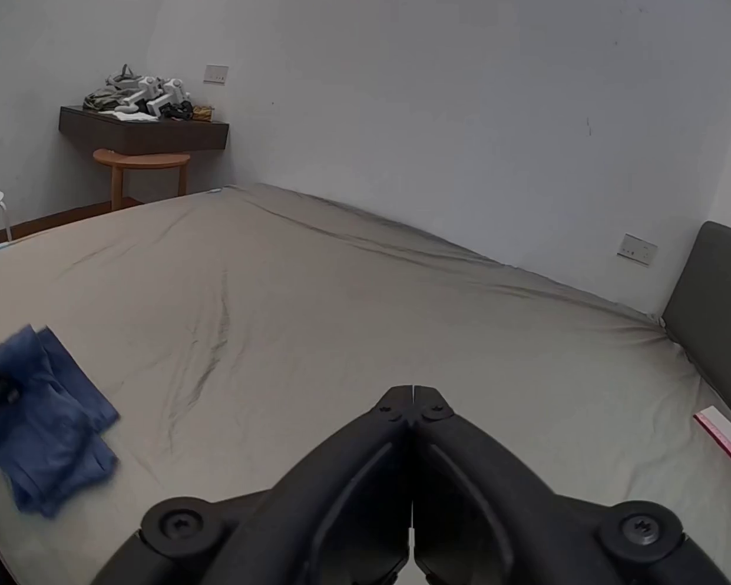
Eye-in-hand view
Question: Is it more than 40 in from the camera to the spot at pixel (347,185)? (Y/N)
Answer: Y

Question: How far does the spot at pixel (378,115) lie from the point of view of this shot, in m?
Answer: about 1.235 m

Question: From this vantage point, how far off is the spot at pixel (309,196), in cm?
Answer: about 146.1 cm

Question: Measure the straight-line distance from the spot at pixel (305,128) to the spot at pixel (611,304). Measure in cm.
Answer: about 154.1 cm

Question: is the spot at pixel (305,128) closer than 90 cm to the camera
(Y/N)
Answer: N

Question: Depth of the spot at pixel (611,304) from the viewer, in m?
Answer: about 1.129 m

